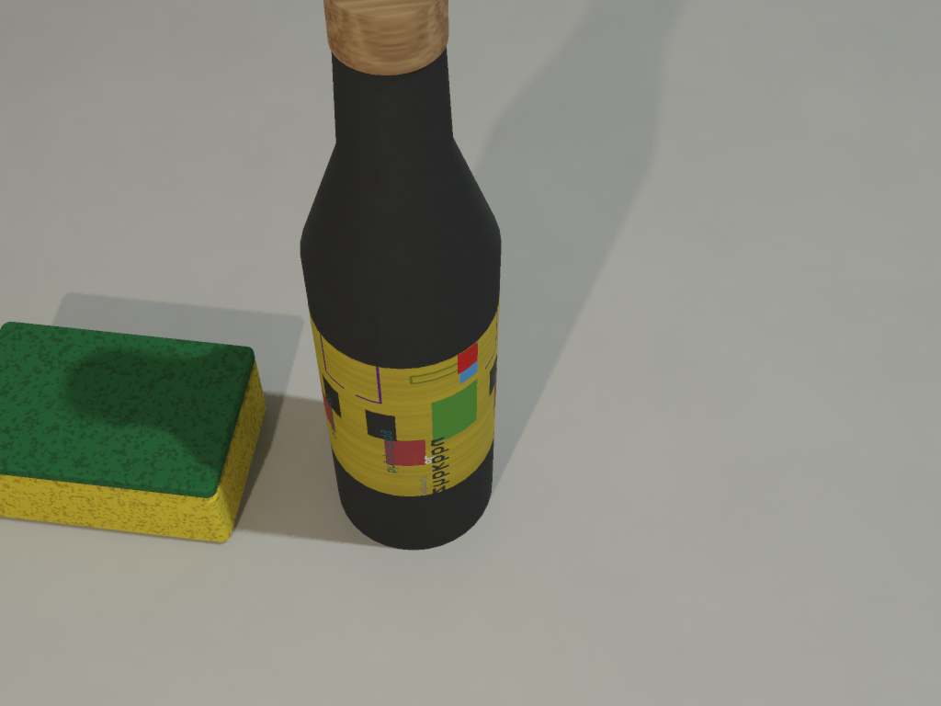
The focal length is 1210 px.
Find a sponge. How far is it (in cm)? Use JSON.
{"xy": [126, 430], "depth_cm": 43.6}
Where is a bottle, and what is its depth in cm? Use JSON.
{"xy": [402, 283], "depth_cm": 33.5}
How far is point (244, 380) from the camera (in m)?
0.451
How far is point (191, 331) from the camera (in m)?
0.514
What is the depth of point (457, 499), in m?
0.432
